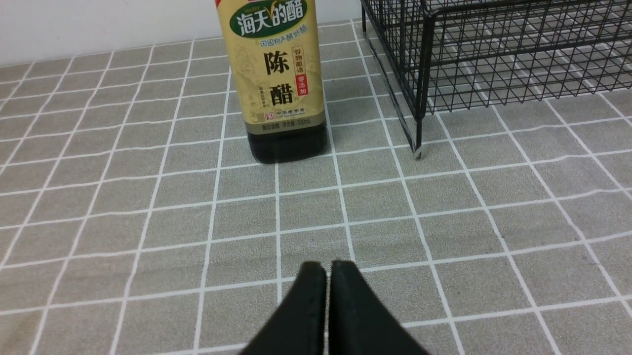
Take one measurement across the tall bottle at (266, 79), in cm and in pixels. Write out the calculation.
Physical size ≈ 6.3 cm
Opposite edges: (235, 82), (321, 74)
Size in pixels = sqrt((321 - 235)^2 + (82 - 74)^2) = 86 px
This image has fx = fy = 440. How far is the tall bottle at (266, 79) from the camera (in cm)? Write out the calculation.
Depth = focal length * physical size / size in pixels = 440 * 6.3 / 86 = 32.2 cm
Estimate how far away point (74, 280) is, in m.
0.294
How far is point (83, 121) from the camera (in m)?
0.434
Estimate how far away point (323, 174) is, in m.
0.351
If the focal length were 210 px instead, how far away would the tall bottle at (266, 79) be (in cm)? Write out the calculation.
Depth = focal length * physical size / size in pixels = 210 * 6.3 / 86 = 15.4 cm
